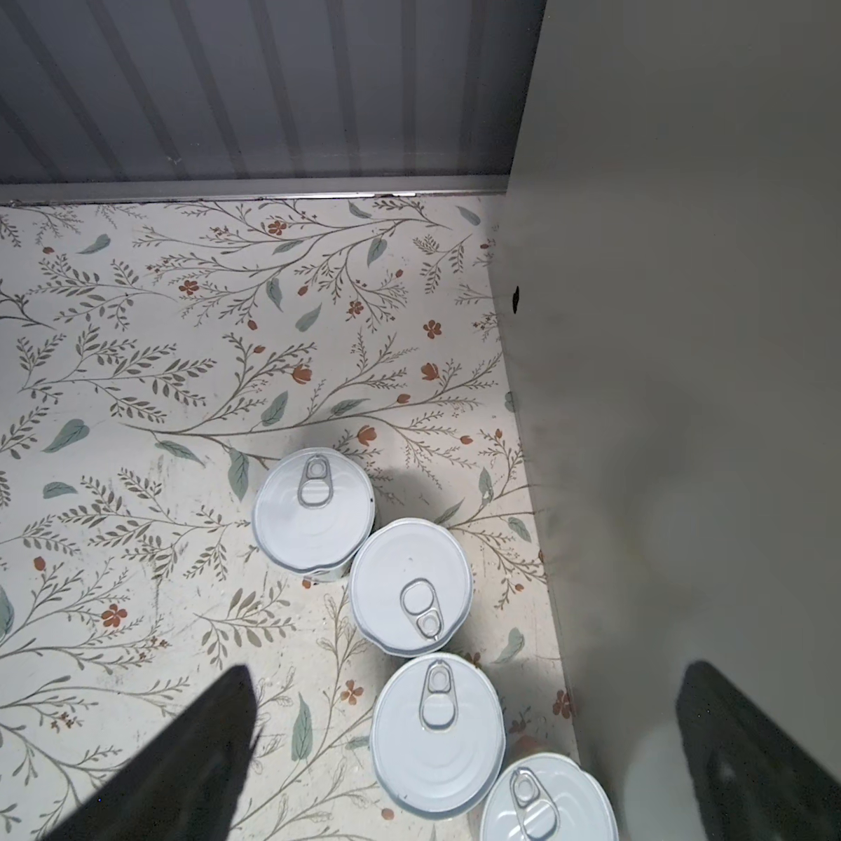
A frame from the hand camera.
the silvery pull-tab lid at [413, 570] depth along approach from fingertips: 160 mm.
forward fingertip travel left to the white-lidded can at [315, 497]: 186 mm.
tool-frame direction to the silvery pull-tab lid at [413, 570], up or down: Down.
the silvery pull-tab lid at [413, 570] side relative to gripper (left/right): Left.
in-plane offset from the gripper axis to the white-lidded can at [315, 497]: 93 mm left and 87 mm down.
